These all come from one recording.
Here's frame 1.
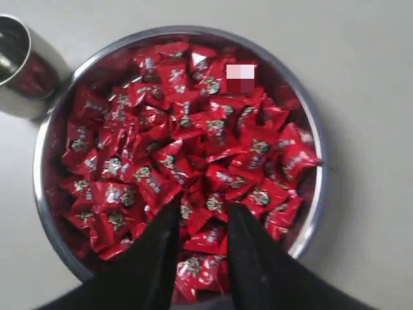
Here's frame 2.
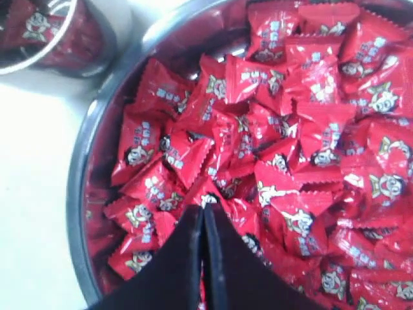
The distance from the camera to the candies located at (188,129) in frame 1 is 27 cm.
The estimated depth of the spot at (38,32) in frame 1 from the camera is 35 cm.
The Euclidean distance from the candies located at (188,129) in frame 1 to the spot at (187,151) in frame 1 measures 2 cm.
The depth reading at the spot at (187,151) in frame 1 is 27 cm.
